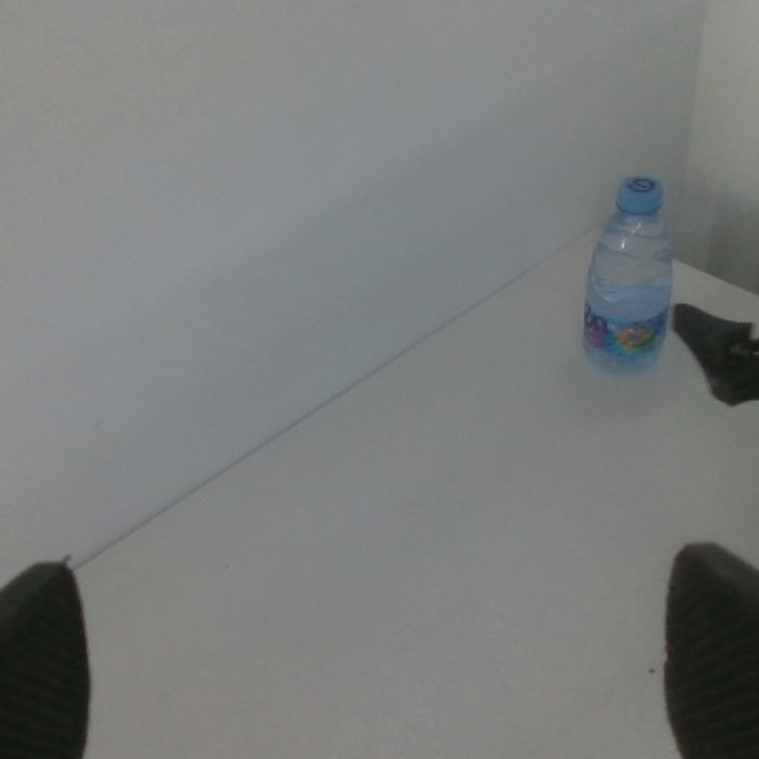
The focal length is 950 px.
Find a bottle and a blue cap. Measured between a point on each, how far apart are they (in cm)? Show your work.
Bottle: pixel (627, 308), depth ≈ 74.7 cm
Blue cap: pixel (641, 188), depth ≈ 69.9 cm
Difference in the image plane ≈ 8.4 cm
Depth difference = 74.7 - 69.9 = 4.8 cm
Distance = √(difference in the image plane² + depth difference²) = √(8.4² + 4.8²) = 9.7 cm
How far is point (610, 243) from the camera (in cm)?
73.2
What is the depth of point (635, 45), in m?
0.848
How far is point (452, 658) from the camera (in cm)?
62.3
